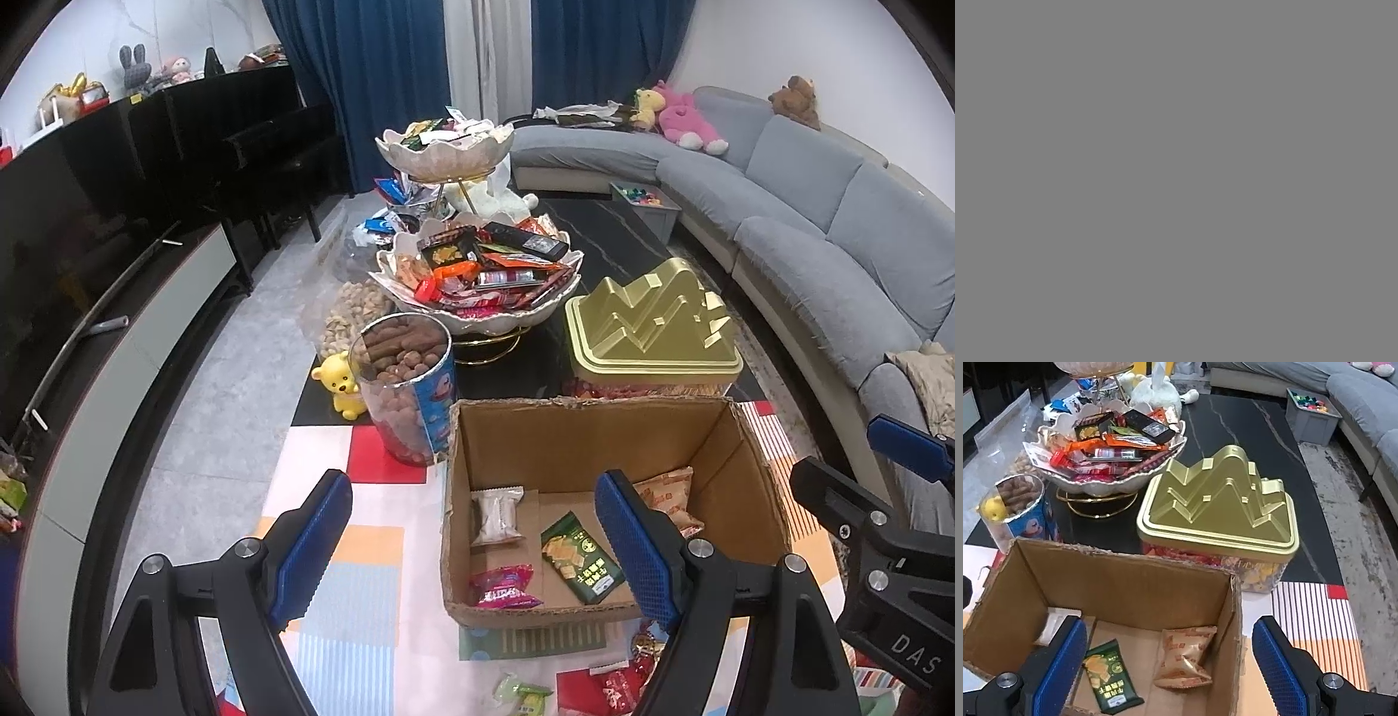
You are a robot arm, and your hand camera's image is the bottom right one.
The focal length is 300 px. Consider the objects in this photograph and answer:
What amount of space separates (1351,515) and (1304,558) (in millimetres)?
877

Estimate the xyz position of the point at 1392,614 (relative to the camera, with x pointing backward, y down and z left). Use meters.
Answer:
(-0.842, 0.263, -0.751)

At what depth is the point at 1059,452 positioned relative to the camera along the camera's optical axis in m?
0.459

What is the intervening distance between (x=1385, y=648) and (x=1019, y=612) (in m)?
1.006

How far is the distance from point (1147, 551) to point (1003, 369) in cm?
186.5

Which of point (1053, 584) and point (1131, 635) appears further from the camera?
point (1131, 635)

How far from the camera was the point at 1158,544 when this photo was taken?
0.376 metres

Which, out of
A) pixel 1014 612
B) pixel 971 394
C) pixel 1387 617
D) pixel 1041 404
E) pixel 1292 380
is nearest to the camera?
pixel 1014 612

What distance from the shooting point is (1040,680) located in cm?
7.8

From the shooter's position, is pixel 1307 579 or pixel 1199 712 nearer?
pixel 1199 712

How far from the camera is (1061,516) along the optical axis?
1.730 feet

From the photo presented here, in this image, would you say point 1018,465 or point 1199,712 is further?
point 1018,465

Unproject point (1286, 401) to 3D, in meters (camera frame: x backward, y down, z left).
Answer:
(-1.691, -0.869, -0.683)

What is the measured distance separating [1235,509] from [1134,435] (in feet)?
0.818

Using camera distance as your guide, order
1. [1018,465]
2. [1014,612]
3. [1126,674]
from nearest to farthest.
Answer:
1. [1014,612]
2. [1126,674]
3. [1018,465]

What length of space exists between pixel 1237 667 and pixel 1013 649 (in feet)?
0.811

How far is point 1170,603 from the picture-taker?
12.82 inches

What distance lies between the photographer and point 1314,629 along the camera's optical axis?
1.301 ft

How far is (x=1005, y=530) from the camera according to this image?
0.337m

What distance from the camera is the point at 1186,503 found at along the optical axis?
14.38 inches

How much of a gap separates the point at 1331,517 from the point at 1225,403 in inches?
25.63

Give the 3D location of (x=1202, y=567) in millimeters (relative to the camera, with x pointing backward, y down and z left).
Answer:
(-277, 27, -21)

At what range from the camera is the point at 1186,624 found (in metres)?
0.355
